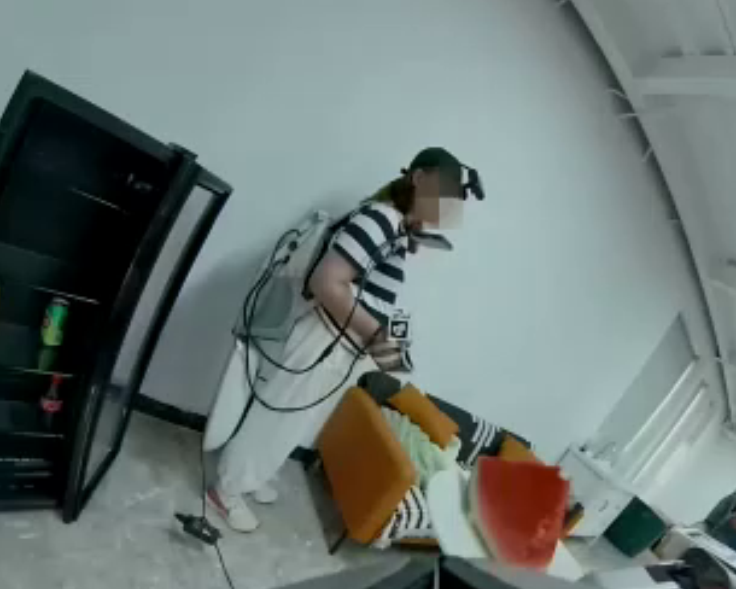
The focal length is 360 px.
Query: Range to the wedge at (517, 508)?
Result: 0.19 meters
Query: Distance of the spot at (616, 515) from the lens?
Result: 2.37 meters
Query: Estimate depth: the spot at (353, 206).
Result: 1.54 meters
